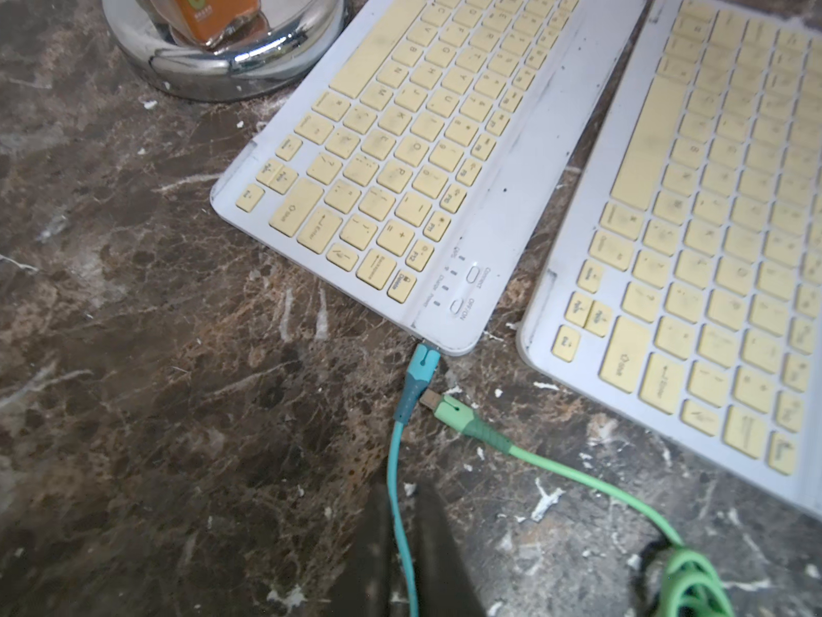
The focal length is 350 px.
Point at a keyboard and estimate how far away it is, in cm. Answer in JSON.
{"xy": [390, 183], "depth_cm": 17.4}
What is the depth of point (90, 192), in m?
0.183
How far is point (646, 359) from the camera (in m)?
0.147
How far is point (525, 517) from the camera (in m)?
0.135
